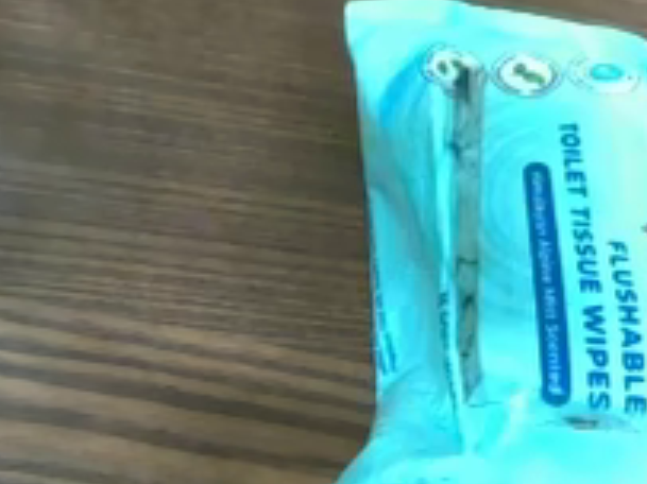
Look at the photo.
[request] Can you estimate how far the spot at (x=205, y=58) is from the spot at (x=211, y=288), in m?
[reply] 0.057 m
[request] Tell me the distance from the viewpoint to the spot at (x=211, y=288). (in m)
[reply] 0.209 m
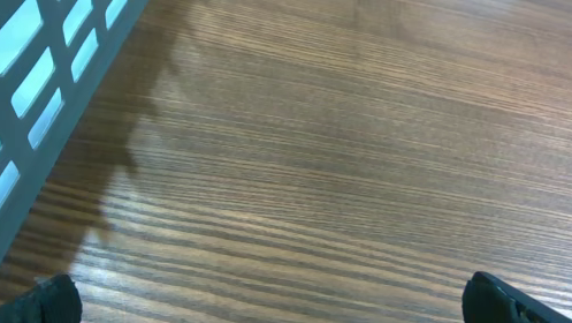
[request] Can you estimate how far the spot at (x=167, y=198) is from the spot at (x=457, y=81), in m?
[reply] 0.234 m
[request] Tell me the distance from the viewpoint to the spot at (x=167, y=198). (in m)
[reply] 0.197 m
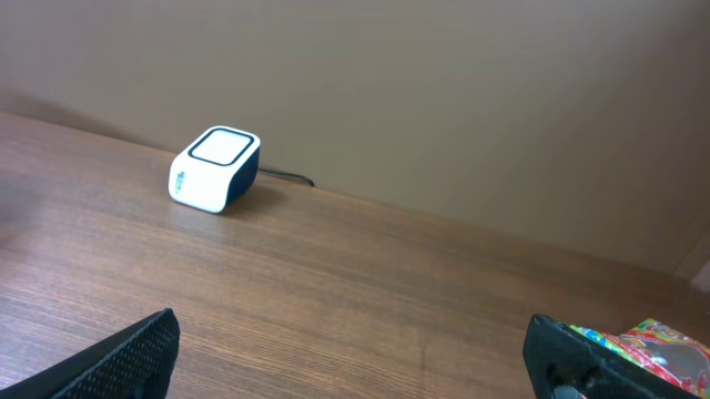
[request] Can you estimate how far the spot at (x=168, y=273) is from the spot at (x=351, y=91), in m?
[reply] 0.368 m
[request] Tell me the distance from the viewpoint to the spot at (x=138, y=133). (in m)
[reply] 0.661 m
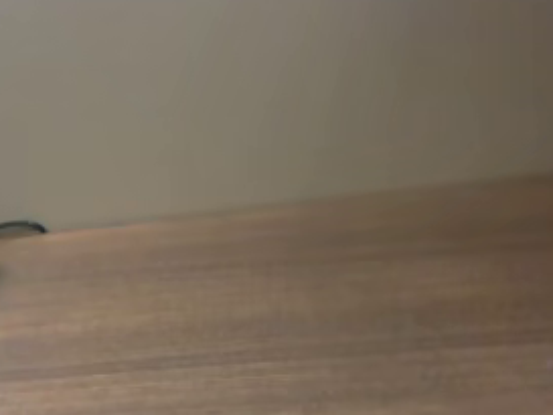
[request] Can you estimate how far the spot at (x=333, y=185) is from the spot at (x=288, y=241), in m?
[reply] 0.093 m
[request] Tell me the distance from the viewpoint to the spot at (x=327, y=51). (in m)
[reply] 0.587 m
